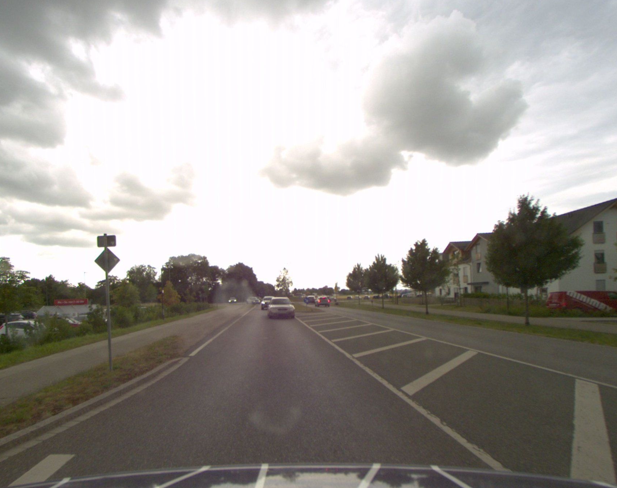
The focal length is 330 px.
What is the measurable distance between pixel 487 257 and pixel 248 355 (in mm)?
16320

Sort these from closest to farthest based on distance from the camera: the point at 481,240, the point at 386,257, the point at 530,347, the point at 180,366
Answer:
the point at 180,366
the point at 530,347
the point at 386,257
the point at 481,240

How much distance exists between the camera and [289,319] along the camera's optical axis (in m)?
21.7

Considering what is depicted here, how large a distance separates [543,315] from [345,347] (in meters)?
22.1

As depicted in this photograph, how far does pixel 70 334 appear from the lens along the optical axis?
641 inches

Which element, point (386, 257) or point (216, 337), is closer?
point (216, 337)

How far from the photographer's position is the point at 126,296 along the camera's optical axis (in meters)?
28.4

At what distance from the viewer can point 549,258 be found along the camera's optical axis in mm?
18362

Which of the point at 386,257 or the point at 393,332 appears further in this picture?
the point at 386,257

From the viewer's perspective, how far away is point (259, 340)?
11455mm

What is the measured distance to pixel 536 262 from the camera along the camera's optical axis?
60.3ft

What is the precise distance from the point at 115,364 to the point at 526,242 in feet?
64.2

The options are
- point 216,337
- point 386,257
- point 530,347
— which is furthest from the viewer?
point 386,257

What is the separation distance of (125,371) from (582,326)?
23223 millimetres

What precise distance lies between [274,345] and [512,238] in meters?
15.0

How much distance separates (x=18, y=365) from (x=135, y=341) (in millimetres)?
4974

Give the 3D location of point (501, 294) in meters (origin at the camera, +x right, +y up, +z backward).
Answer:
(20.10, -5.67, -37.76)

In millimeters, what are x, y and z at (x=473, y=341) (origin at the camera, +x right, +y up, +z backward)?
(5426, -3331, -11532)

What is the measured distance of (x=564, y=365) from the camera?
310 inches

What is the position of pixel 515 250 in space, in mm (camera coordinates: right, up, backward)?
(11094, -580, -19983)

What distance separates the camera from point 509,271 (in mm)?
19065

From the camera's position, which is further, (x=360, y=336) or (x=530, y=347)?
(x=360, y=336)

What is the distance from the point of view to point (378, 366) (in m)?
7.50
